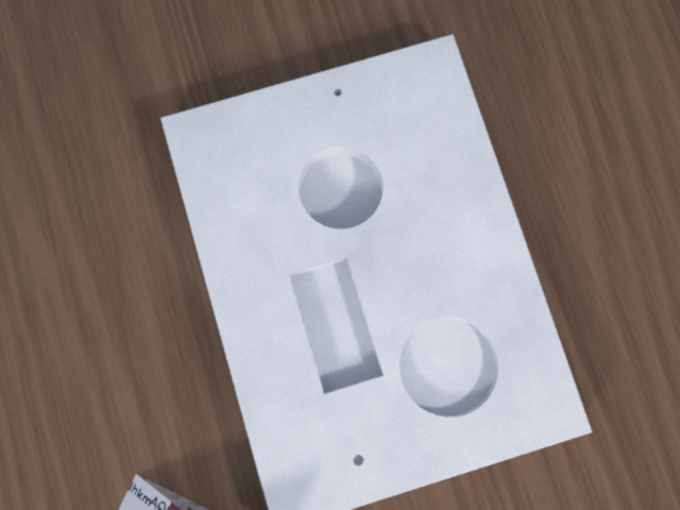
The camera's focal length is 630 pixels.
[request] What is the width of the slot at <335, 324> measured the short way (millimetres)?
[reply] 31 mm
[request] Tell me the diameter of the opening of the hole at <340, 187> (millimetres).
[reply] 44 mm
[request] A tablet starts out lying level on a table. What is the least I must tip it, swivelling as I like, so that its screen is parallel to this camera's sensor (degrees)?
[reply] 8°
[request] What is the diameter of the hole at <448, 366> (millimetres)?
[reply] 49 mm
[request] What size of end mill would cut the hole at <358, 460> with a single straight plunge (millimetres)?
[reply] 5 mm
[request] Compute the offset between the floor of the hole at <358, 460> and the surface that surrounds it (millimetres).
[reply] 3 mm
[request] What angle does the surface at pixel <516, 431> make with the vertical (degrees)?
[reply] 90°
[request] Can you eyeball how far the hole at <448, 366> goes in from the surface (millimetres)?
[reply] 7 mm
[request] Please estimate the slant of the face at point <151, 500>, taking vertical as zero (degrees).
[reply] 60°
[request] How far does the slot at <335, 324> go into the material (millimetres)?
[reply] 10 mm
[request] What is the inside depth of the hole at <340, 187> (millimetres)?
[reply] 14 mm
